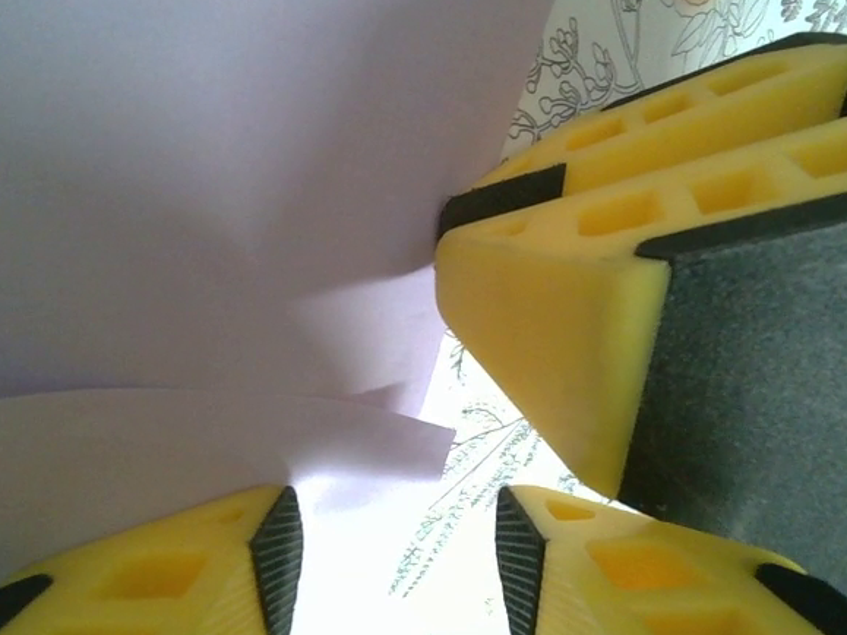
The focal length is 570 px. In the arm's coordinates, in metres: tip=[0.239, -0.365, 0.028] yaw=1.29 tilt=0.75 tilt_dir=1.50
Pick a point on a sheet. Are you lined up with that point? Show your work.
Sheet: pixel (182, 168)
Spot straight below the gripper: (350, 475)
Error right in the picture ≈ -0.025 m
Error up in the picture ≈ 0.056 m
Picture right, in the arm's axes = (cos(yaw), sin(yaw)) = (cos(1.29), sin(1.29)) = (0.277, 0.961)
Picture up, in the arm's axes = (-sin(yaw), cos(yaw)) = (-0.961, 0.277)
Move = error right × picture right + error up × picture up = -0.025 × (0.277, 0.961) + 0.056 × (-0.961, 0.277) = (-0.061, -0.009) m
Goal = tip + move = (0.239, -0.365) + (-0.061, -0.009) = (0.178, -0.374) m
Distance to move = √((-0.061)² + (-0.009)²) = 0.062 m
Lined up (within 0.02 m)? 0.062 ≥ 0.02, so no
